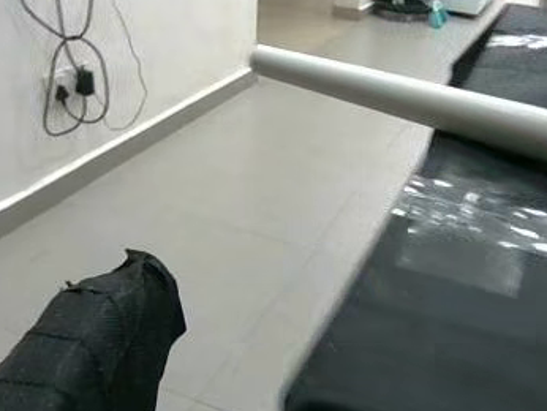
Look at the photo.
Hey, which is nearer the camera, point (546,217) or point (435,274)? point (435,274)
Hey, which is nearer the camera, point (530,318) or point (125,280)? point (125,280)
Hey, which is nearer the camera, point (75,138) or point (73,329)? point (73,329)
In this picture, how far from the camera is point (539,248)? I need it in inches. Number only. 12.3
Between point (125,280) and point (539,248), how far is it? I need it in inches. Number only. 10.5
